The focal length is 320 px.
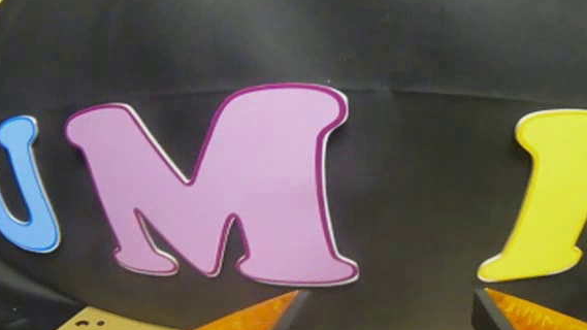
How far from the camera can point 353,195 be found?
12.48 inches

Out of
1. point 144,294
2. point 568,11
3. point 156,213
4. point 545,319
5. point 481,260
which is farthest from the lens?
point 144,294

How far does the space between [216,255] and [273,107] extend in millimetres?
222

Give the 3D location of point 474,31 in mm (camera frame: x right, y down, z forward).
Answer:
(156, -151, 233)

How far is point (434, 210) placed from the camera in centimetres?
30.7

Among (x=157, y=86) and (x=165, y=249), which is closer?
(x=157, y=86)

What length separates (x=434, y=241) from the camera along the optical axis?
0.321 metres

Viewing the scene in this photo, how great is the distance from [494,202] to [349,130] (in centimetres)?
18.5

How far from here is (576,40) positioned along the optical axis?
7.82 inches

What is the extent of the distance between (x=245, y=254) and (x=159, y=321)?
1.082 ft

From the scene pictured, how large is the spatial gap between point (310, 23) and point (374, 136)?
0.143 metres

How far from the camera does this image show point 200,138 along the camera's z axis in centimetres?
32.5

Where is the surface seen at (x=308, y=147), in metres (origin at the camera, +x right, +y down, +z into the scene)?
(0.015, -0.019, 0.308)

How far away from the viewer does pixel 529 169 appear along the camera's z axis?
0.266 metres

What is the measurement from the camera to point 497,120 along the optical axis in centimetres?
25.7

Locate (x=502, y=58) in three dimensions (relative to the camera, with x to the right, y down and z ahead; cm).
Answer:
(19.0, -12.6, 23.4)

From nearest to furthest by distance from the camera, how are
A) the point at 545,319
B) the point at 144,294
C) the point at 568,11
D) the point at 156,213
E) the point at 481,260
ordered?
the point at 545,319, the point at 568,11, the point at 481,260, the point at 156,213, the point at 144,294

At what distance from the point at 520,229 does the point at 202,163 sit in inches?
15.03

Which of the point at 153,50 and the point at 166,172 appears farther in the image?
the point at 166,172

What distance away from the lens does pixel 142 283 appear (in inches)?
17.21

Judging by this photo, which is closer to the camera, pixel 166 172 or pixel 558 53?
pixel 558 53

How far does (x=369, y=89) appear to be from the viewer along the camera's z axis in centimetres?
27.6

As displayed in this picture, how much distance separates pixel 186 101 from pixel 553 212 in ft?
1.484
